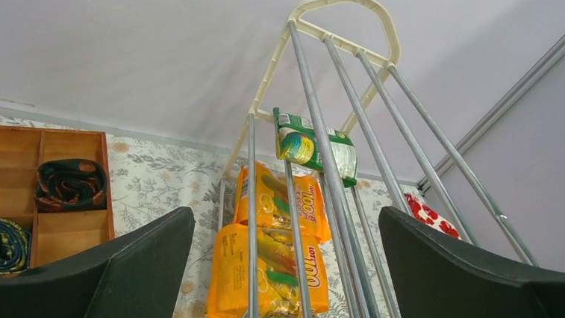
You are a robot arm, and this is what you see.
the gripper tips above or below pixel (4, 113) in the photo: below
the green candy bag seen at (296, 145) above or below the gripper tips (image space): above
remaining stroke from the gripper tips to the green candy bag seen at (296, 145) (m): 0.248
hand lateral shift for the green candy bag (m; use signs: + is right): 0.007
